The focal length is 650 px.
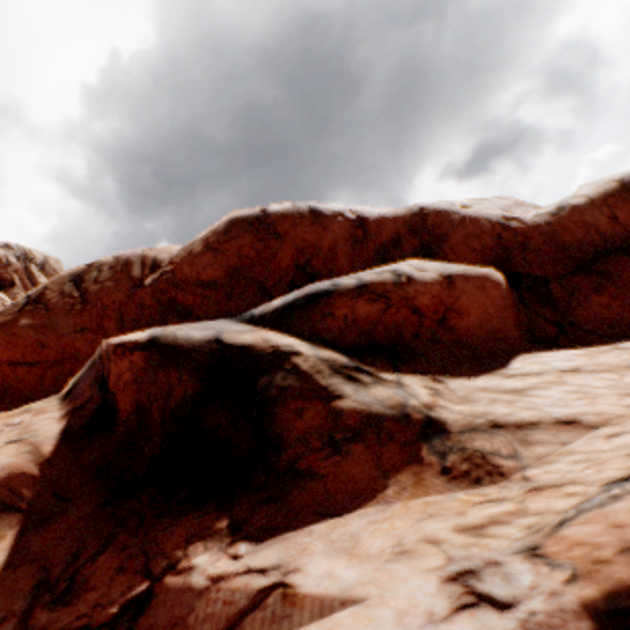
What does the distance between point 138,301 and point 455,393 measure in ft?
39.6

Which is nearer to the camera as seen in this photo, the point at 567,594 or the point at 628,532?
the point at 567,594

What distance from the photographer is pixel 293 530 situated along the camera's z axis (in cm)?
1125

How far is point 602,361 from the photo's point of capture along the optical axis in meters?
15.8

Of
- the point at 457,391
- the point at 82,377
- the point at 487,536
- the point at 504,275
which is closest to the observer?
the point at 487,536

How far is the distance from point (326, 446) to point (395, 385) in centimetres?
220

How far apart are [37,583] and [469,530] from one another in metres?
8.00

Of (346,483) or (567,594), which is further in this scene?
(346,483)

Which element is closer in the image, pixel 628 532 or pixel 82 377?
pixel 628 532

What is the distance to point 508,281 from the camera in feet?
66.4

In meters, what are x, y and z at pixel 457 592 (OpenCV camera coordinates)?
(1.82, 3.57, 8.18)

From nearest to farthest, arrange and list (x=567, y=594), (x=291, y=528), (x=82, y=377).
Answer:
(x=567, y=594) < (x=291, y=528) < (x=82, y=377)

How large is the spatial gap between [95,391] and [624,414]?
12140 mm

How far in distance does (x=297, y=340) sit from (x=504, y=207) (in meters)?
19.5

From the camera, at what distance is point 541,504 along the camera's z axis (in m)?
9.79

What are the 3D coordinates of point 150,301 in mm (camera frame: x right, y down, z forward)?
(-5591, -370, 21977)

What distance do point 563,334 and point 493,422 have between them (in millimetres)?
7334

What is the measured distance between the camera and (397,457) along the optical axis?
12.4 m

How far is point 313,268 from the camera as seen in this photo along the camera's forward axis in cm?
2075

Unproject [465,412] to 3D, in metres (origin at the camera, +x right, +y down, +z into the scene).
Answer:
(2.91, 2.00, 13.26)

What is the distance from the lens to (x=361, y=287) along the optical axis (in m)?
17.5

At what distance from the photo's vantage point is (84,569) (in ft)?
38.3

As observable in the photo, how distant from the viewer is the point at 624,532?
26.6 ft
